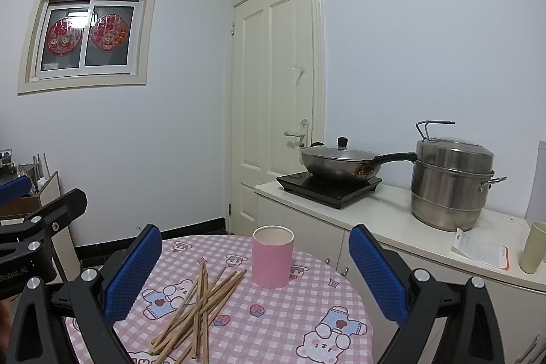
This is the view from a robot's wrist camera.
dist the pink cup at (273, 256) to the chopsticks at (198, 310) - 17.1 centimeters
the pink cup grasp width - 7.7 centimeters
